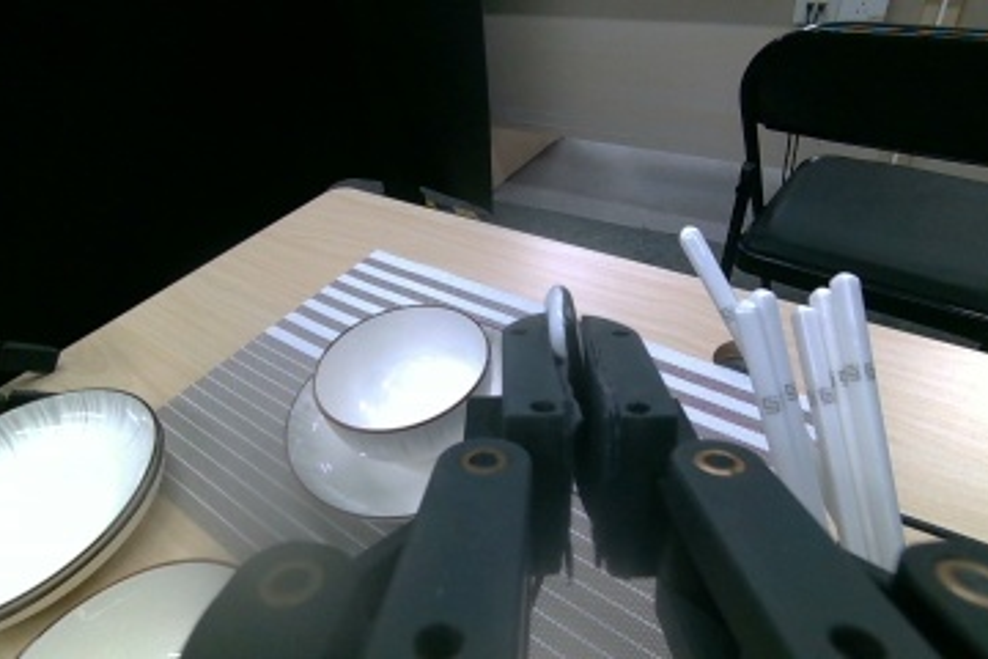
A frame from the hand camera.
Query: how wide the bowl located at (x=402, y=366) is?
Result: 4 inches
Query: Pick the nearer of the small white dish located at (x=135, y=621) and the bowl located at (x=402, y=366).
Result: The small white dish
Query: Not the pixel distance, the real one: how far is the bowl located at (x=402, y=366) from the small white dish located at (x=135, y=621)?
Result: 8 inches
